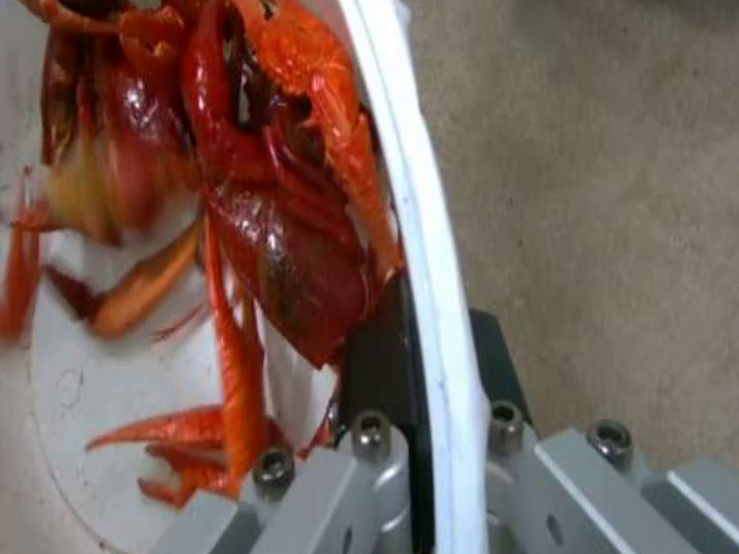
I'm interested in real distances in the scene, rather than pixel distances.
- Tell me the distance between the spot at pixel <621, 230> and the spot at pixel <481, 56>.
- 0.264 metres
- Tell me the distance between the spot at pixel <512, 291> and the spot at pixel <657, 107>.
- 0.256 metres
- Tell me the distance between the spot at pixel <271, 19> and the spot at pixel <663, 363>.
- 0.664 metres
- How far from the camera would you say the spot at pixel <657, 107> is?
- 0.639 metres
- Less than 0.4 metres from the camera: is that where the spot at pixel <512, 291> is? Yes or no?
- No
